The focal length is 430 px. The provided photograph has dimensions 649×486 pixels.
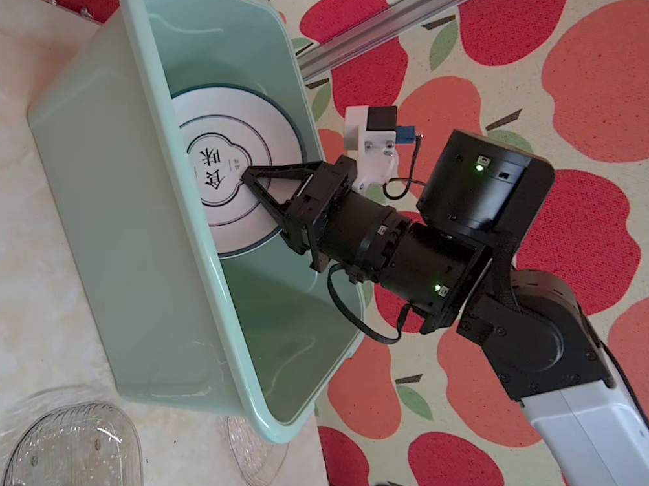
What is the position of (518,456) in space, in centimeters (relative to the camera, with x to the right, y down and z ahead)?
(26.8, 29.5, 73.4)

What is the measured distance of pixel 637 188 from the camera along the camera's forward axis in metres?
0.677

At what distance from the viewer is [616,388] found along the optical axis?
1.098 ft

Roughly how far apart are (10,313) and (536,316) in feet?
1.310

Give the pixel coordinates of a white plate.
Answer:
(227, 137)

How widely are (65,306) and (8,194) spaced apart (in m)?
0.112

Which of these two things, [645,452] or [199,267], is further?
[645,452]

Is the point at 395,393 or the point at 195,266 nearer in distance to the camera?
the point at 195,266

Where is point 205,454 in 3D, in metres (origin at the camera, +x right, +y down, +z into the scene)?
(-0.146, 0.245, 0.511)

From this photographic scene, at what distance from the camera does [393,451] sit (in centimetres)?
80.3

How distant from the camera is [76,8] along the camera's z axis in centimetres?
47.9

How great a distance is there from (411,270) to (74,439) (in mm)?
325

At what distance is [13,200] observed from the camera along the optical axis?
0.343 metres

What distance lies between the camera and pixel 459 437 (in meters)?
0.763

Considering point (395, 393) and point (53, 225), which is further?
point (395, 393)

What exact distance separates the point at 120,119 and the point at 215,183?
14.7 centimetres

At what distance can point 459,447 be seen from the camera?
76.3 centimetres

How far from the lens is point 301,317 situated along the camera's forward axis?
1.764 ft
